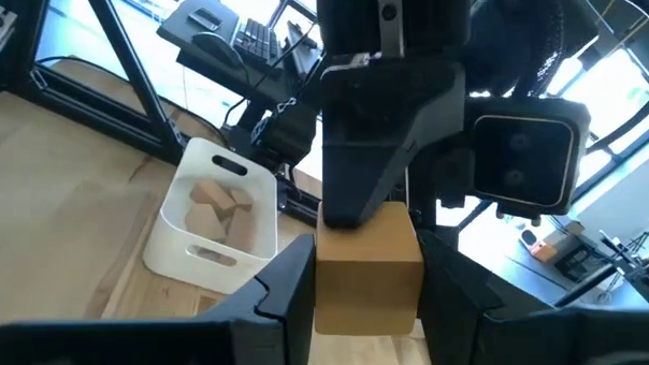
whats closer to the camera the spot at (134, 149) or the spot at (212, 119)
The spot at (134, 149)
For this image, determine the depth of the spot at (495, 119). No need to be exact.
16 cm
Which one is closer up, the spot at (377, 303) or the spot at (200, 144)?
The spot at (377, 303)
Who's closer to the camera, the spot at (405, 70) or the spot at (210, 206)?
The spot at (405, 70)
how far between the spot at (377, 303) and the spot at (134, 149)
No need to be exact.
54 cm
